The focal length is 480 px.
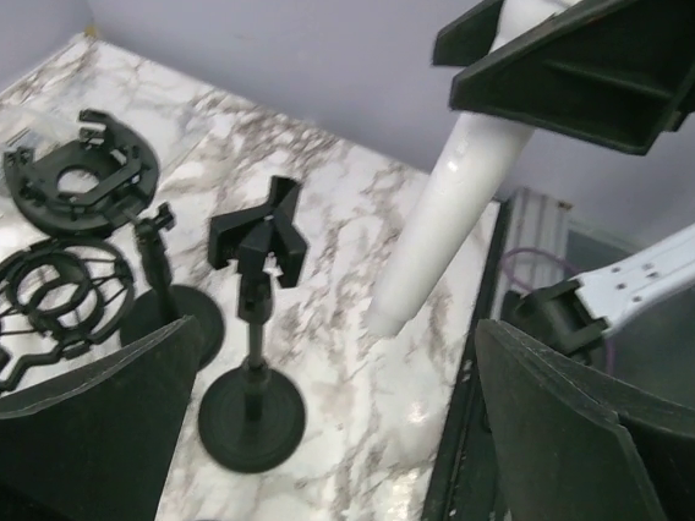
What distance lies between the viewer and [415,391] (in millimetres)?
543

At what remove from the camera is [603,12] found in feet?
0.534

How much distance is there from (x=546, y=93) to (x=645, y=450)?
0.516 feet

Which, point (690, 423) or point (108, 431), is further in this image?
point (108, 431)

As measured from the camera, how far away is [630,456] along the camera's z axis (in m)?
0.064

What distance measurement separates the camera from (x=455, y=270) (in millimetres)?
650

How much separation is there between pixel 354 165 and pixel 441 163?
0.498 m

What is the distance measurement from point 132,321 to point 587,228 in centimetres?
66.8

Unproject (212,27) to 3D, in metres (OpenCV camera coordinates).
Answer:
(-0.204, -0.352, 0.735)

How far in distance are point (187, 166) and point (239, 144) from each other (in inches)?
3.28

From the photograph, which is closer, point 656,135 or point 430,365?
point 656,135

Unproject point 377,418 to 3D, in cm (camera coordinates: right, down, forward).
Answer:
(3.3, 17.3, 51.8)

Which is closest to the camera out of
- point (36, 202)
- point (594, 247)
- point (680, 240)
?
point (36, 202)

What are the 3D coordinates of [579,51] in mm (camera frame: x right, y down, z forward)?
(86, -77, 174)

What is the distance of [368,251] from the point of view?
64.0cm

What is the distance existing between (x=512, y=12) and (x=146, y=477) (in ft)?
0.662

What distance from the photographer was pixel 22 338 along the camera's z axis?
0.494 meters

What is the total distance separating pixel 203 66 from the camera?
0.795 m

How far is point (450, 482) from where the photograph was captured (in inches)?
19.37

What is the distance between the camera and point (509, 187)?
2.524ft

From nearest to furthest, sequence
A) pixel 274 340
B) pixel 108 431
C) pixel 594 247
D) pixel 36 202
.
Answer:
pixel 108 431 → pixel 36 202 → pixel 274 340 → pixel 594 247
